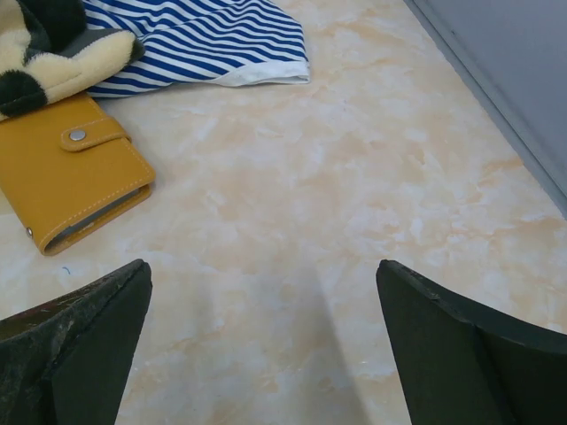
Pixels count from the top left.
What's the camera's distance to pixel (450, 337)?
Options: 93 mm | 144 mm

93 mm

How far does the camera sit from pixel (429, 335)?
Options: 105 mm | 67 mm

105 mm

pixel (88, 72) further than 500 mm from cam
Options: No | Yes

No

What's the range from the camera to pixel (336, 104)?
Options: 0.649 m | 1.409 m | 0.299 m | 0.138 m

0.299 m

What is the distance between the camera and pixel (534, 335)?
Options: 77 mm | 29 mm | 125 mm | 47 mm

77 mm

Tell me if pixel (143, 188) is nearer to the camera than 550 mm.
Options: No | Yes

Yes

